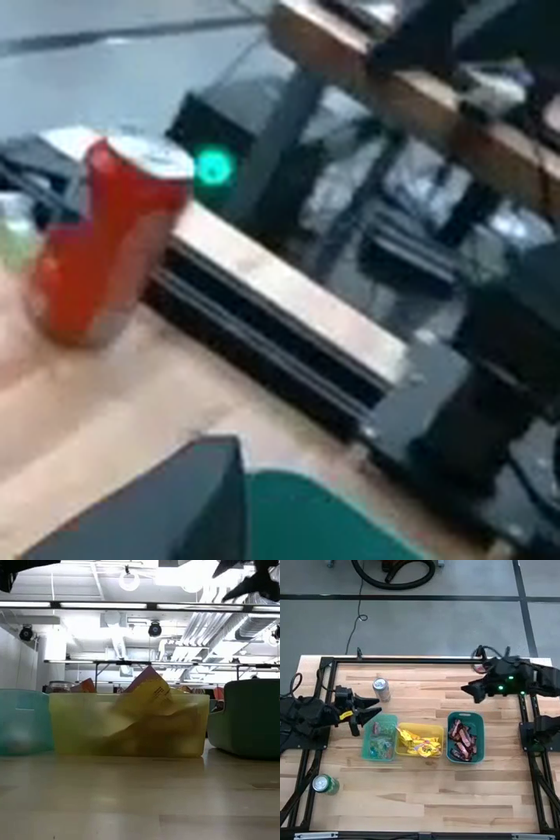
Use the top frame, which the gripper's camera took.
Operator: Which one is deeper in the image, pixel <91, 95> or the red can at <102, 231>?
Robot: pixel <91, 95>
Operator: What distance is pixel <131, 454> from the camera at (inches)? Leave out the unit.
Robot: 25.1
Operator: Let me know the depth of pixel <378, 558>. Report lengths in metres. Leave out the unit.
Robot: 0.537
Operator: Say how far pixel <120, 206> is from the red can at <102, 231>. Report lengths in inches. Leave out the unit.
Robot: 0.7
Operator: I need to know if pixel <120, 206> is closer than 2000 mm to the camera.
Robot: yes
